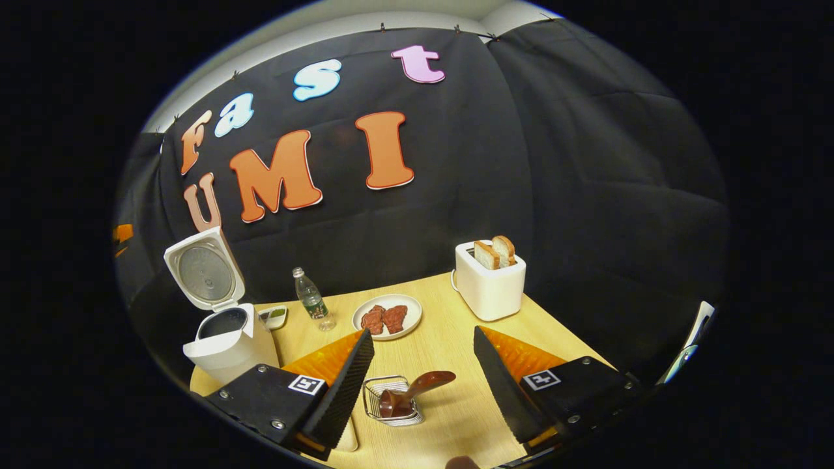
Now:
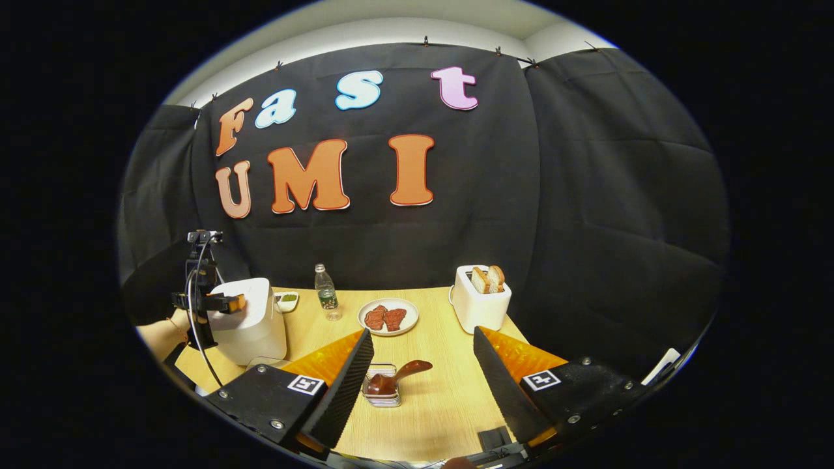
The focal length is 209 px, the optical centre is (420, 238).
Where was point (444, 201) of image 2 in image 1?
[427, 177]
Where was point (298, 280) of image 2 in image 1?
[282, 292]
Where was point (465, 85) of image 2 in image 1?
[428, 60]
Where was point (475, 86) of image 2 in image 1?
[439, 60]
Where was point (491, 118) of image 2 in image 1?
[461, 88]
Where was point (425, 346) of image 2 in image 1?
[437, 345]
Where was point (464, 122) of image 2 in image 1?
[434, 94]
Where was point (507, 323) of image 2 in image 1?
[526, 301]
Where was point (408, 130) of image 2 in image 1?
[374, 109]
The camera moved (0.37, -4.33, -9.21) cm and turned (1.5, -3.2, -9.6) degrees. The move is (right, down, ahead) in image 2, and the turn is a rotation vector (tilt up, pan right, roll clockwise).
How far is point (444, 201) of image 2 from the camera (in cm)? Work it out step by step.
Match in image 1: (427, 177)
Lens distortion: too large to triangulate
Depth ≈ 78.3 cm
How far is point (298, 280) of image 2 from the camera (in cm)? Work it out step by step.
Match in image 1: (282, 292)
Lens distortion: too large to triangulate
Depth ≈ 85.0 cm
